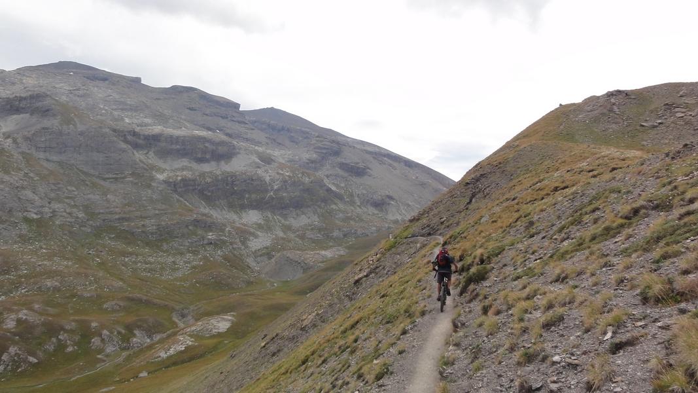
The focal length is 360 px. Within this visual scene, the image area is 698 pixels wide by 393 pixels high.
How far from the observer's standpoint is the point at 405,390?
1420 cm

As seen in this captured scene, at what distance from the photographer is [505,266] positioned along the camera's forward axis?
21.3 meters

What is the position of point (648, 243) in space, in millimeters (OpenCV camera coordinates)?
(11650, 1819, 14078)

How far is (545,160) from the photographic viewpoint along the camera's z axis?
152ft

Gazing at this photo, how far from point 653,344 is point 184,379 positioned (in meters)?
76.1

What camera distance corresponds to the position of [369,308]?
101ft

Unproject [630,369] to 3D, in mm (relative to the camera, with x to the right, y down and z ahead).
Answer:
(6835, 4188, 8797)

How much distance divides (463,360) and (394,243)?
37.7 m

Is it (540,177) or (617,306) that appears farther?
(540,177)

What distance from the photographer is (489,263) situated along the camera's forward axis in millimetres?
23188

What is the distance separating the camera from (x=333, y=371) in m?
22.0

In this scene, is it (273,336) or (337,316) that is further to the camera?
(273,336)

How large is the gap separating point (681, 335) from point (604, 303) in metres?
3.45

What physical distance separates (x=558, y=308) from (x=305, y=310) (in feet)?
143

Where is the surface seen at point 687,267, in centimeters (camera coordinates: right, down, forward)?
(1024, 214, 1094)

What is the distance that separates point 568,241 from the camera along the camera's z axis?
1931cm

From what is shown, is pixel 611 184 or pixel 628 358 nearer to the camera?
pixel 628 358

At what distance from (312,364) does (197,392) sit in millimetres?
33787

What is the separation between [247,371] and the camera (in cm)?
4431

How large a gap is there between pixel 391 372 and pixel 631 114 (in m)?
63.9

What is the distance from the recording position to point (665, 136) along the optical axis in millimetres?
49188

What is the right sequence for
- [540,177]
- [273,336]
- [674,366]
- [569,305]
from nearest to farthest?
1. [674,366]
2. [569,305]
3. [540,177]
4. [273,336]

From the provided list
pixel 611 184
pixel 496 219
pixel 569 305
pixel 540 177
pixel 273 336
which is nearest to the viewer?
pixel 569 305
